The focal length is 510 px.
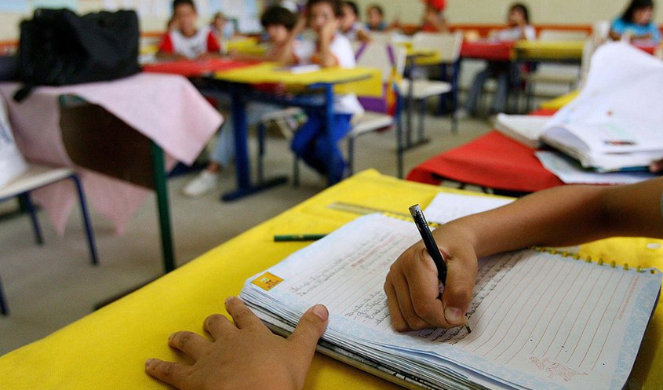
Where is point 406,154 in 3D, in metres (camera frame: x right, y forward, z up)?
(0.57, 3.85, 0.31)

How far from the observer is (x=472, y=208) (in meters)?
0.80

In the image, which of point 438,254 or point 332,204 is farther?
point 332,204

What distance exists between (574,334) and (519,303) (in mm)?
61

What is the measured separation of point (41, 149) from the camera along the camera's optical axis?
6.12ft

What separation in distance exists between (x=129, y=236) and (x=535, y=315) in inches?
90.6

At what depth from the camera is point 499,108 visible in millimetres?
5224

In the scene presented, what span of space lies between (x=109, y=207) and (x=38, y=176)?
457mm

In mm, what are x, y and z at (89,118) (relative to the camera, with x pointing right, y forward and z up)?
(-921, 1937, 290)

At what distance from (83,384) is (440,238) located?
37cm

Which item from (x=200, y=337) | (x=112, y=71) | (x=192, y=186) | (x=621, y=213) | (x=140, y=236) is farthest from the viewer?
(x=192, y=186)

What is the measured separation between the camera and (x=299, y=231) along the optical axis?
2.44 feet

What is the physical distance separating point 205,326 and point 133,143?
1543mm

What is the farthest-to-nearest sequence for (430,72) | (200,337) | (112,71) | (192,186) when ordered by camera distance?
(430,72) > (192,186) > (112,71) > (200,337)

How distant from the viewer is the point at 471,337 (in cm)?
45

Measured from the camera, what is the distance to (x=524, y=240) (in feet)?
2.02

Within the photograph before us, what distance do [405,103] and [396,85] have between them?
175 centimetres

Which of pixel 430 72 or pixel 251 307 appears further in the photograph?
pixel 430 72

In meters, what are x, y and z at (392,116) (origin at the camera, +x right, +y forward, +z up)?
(0.37, 3.13, 0.48)

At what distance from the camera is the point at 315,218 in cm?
79

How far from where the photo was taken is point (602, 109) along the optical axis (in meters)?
1.28

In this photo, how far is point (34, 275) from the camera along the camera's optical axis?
6.84 feet

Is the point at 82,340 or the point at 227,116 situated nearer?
the point at 82,340
